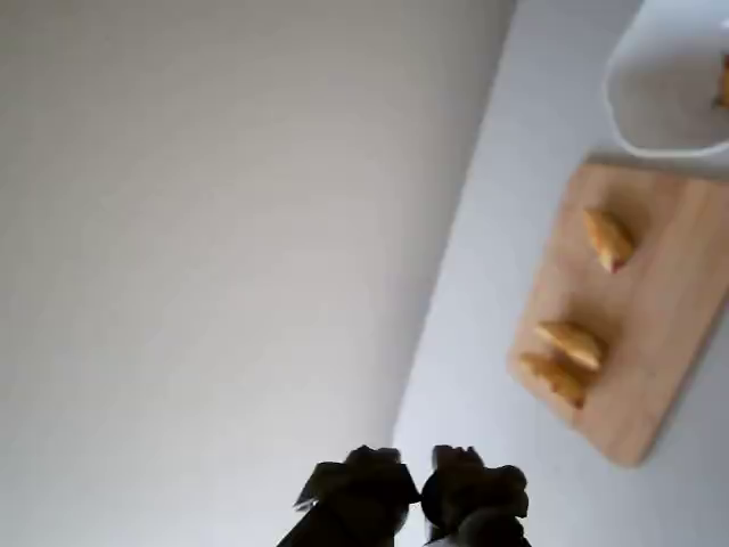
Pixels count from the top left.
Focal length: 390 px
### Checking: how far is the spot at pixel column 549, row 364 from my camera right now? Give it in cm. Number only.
36.3

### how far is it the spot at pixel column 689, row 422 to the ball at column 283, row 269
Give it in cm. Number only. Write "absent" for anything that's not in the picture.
absent

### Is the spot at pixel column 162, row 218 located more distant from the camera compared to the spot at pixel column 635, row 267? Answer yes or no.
Yes.

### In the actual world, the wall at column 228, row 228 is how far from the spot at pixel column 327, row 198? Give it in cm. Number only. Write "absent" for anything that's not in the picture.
12.8

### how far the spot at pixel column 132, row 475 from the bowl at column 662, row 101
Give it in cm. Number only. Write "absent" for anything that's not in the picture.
66.3

